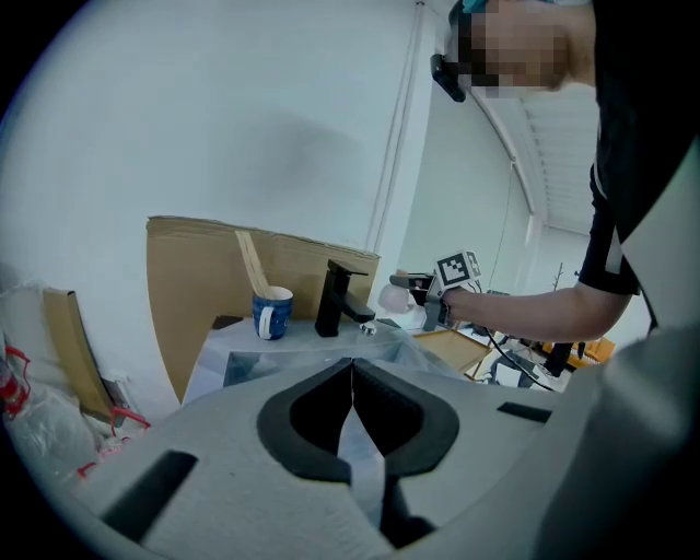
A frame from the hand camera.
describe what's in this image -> A fisheye view past dark gripper jaws shows a mock sink with a black faucet and a blue mug, while a person with a wrist-mounted device holds a pale object nearby.
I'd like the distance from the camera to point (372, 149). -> Estimated at 42.2cm.
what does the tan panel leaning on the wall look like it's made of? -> Cardboard.
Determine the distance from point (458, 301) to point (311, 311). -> Around 35.6cm.
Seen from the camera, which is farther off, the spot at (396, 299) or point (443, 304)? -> I'd go with the spot at (396, 299).
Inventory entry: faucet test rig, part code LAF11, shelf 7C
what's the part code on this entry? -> The part code is LAF11.
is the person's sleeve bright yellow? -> No, it's black.
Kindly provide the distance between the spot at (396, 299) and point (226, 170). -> ~51.1cm
